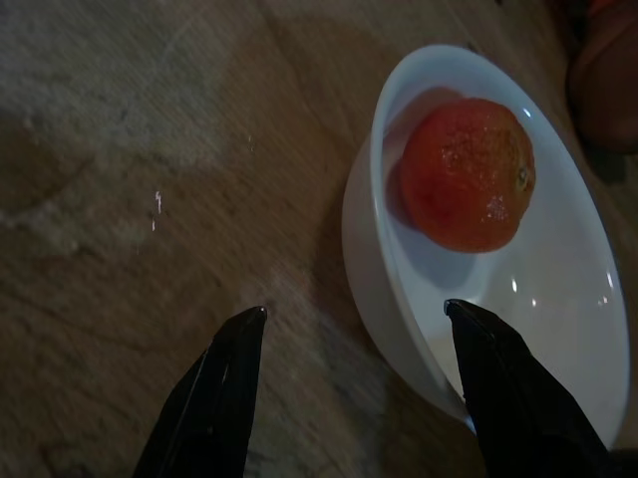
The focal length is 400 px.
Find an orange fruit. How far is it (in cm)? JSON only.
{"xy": [468, 171], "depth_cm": 14.5}
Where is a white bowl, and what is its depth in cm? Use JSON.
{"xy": [399, 339], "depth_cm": 11.1}
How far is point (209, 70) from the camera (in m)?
0.138
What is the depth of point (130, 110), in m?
0.117
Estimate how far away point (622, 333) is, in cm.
17.3
